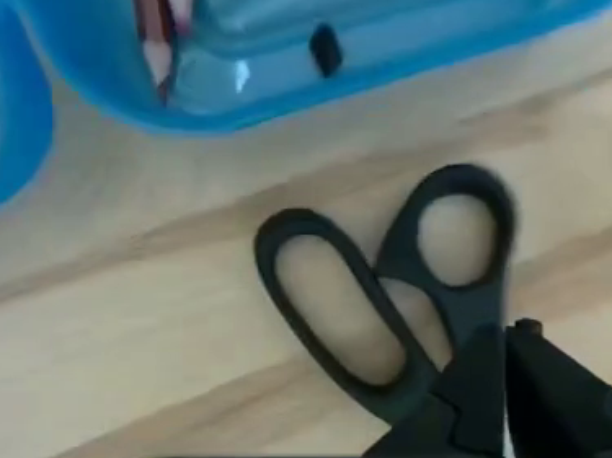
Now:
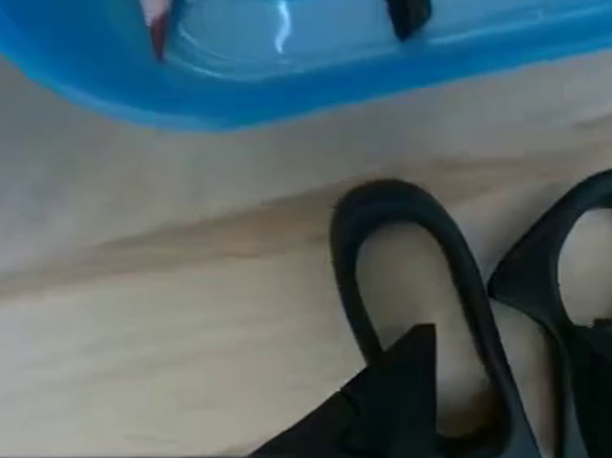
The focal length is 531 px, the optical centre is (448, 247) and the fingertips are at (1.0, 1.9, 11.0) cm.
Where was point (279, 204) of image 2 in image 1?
[245, 202]
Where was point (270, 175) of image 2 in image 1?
[241, 174]
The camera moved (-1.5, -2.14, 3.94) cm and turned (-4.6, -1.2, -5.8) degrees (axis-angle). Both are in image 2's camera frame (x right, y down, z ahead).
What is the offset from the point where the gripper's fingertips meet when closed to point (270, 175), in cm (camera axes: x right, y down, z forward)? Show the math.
Match in image 1: (241, 174)
Lens distortion: small
Corrected for the turn = (241, 174) rotated by (4.6, 1.2, 5.8) degrees = (261, 110)
Shift in y = 110 - 175 = -65 px
Pixels from centre = 110 - 247 = -137 px
Depth = (focal length * move down - pixels from centre * move ahead) / shift = (531 * (-2.14) - (-137) * 3.94) / (-65) = (-1136.34 - (-539.78)) / (-65) = -596.56 / (-65) = 9.2 cm
Right of the camera = (x - centre x) * depth / focal length = (270 - 448) * 9.2 / 531 = -3.1 cm
Down from the camera = (y - centre y) * depth / focal length = (175 - 247) * 9.2 / 531 = -1.2 cm
Offset = (right, down, depth) - fingertips = (-3.1, -1.2, 9.2) - (1.0, 1.9, 11.0) = (-4.1, -3.1, -1.8) cm
Would closing now pinch that exact spot? no
